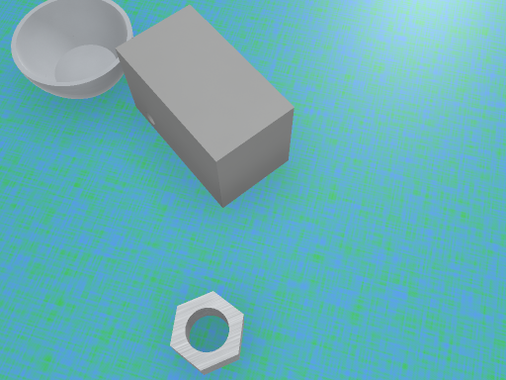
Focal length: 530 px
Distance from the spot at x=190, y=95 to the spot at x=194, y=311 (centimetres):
12.6
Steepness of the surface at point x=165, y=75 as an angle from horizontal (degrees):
0
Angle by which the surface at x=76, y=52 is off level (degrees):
2
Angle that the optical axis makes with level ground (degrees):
64
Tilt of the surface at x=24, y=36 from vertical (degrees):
9
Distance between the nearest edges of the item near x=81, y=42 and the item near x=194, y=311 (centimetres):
16.1
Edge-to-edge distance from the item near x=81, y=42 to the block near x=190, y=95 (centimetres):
1.0
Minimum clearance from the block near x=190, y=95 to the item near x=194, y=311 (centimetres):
6.2
